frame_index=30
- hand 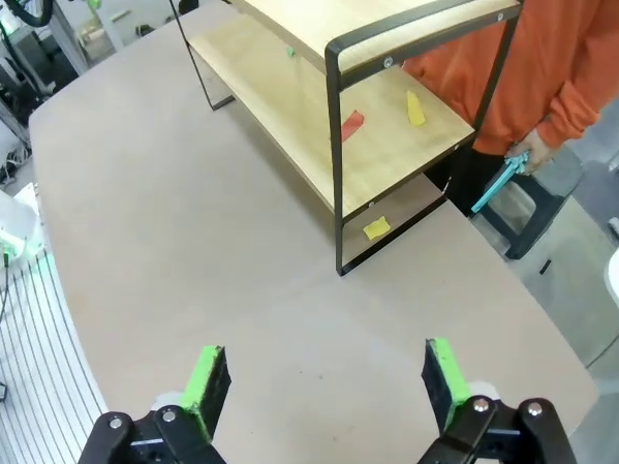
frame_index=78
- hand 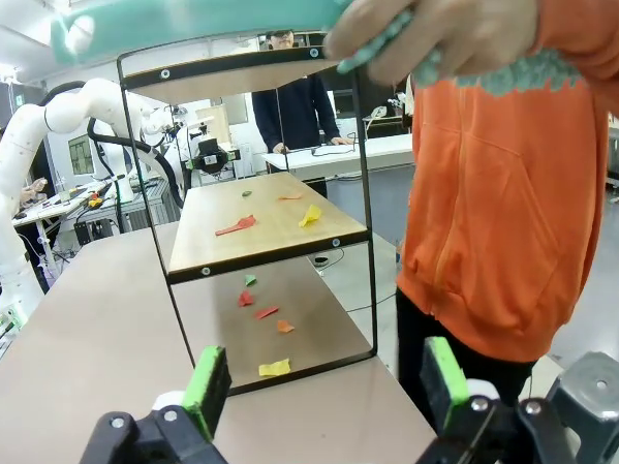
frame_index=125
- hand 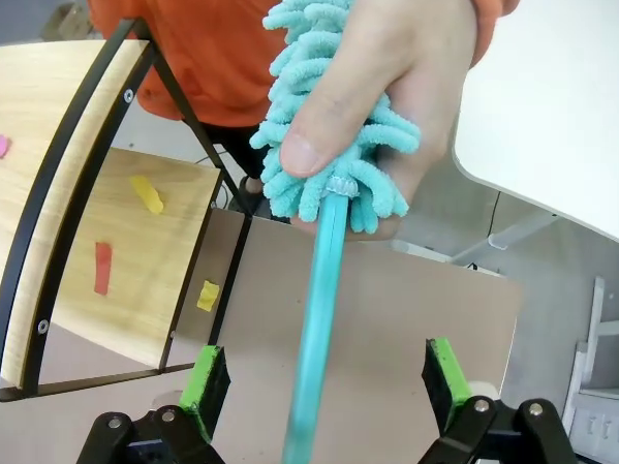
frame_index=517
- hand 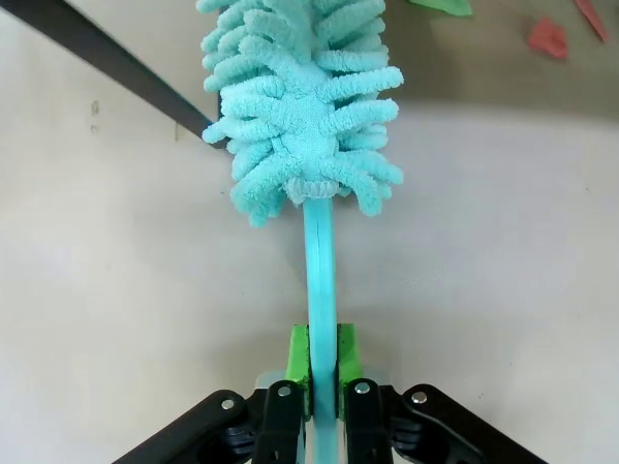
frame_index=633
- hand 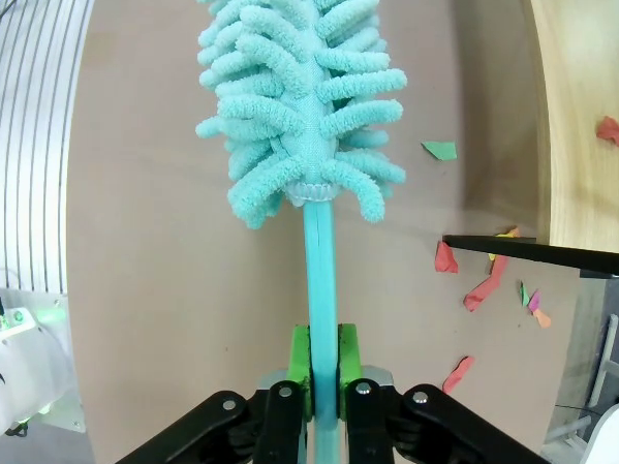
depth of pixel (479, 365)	372 millimeters.
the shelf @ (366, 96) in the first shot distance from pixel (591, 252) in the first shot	1482 millimeters.
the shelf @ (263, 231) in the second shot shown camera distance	405 millimeters.
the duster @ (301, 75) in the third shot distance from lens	133 millimeters.
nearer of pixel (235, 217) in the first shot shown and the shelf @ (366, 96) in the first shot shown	The shelf @ (366, 96) in the first shot shown.
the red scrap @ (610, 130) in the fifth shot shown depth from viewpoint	201 millimeters.
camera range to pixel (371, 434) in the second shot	312 millimeters.
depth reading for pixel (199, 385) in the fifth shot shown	350 millimeters.
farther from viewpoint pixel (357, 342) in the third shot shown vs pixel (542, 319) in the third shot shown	Pixel (542, 319) in the third shot shown.
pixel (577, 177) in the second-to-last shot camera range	177 millimeters.
